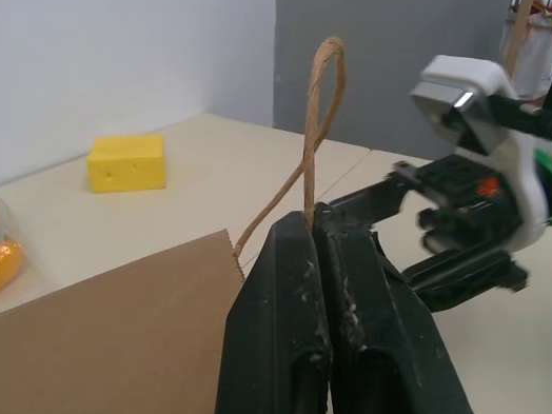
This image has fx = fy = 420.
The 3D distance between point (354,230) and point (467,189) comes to 6.4 inches.
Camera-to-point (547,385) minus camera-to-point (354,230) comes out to 8.5 inches.
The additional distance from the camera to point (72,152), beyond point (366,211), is 16.3 inches.
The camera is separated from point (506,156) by 8.4 inches.
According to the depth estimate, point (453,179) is 8.8 inches from the camera.
